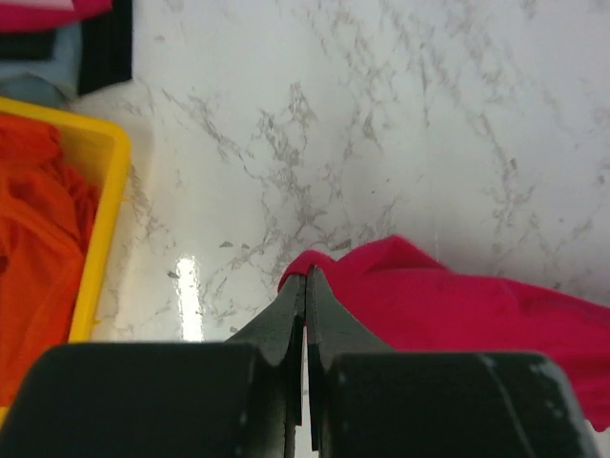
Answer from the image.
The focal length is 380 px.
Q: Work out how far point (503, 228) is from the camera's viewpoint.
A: Approx. 45 centimeters
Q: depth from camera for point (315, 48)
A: Approx. 42 centimeters
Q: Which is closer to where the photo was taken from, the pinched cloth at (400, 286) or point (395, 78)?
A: The pinched cloth at (400, 286)
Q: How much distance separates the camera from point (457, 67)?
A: Approx. 45 centimeters
